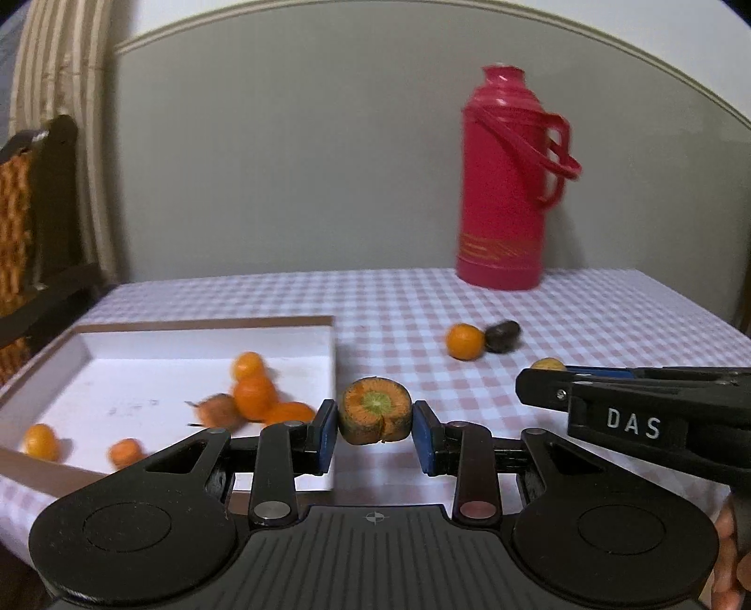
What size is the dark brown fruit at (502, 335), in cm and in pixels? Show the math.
True size ≈ 3.2 cm
Edges: (502, 321), (502, 353)
Apparent size = 353 - 321 = 32 px
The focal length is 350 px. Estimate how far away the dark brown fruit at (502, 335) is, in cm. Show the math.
Depth = focal length · true size / apparent size = 350 · 3.2 / 32 = 35.0 cm
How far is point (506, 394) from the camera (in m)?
0.287
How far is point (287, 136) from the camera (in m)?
0.544
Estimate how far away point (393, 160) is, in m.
0.570
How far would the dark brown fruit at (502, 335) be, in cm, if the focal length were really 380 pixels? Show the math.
Depth = focal length · true size / apparent size = 380 · 3.2 / 32 = 38.0 cm
